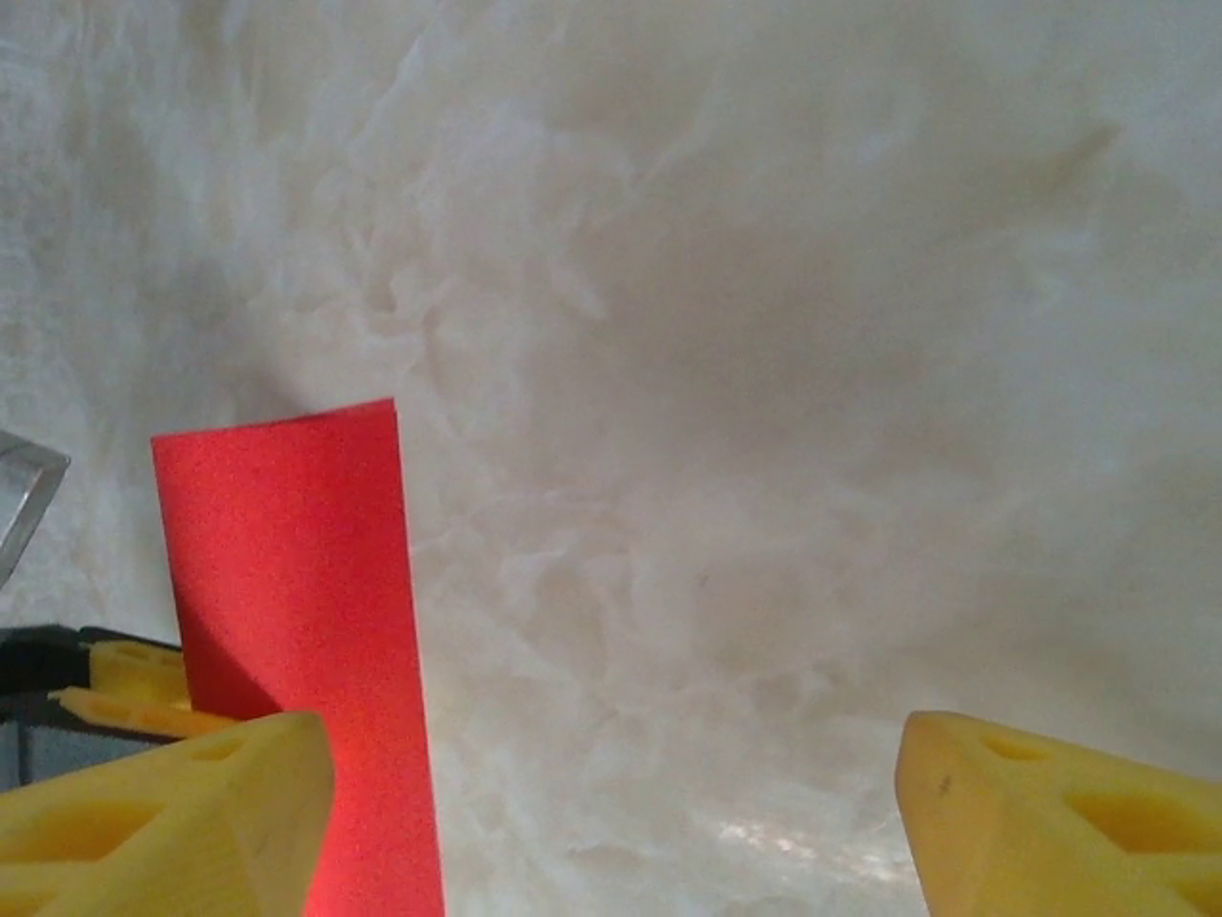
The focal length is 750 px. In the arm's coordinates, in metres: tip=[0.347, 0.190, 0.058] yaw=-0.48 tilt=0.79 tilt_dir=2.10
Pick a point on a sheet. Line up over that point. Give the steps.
Sheet: at (294, 612)
Where the gripper would land: (793, 658)
Gap right in the picture ≈ -0.147 m
Gap up in the picture ≈ -0.014 m (measured parallel to the ground, though from here the point appears above the landing spot)
Picture right, in the arm's axes = (cos(yaw), sin(yaw)) = (cos(-0.48), sin(-0.48)) = (0.887, -0.462)
Picture up, in the arm's axes = (-sin(yaw), cos(yaw)) = (0.462, 0.887)
Move = gap right · picture right + gap up · picture up = -0.147 · (0.887, -0.462) + (-0.014) · (0.462, 0.887) = (-0.137, 0.055) m
New position = tip + move = (0.347, 0.190) + (-0.137, 0.055) = (0.210, 0.245) m
Distance to move = √((-0.137)² + 0.055²) = 0.148 m
Already lined up (within 0.02 m)? 0.148 ≥ 0.02, so no
